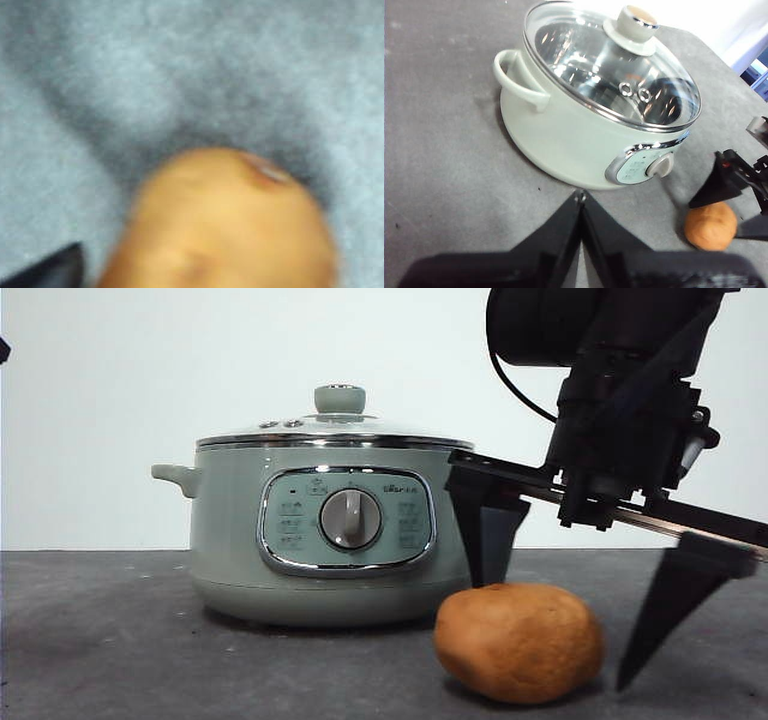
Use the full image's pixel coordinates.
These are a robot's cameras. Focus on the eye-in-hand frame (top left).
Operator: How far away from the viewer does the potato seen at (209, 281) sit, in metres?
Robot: Around 0.104 m
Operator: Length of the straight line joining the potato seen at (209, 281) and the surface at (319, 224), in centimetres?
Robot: Around 3.2 cm
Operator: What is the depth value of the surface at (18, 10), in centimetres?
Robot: Around 14.5 cm
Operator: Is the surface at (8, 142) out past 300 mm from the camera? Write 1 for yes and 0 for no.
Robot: 0
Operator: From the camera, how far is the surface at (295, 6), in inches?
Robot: Around 4.7 in
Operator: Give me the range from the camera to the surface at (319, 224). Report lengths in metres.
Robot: Around 0.119 m
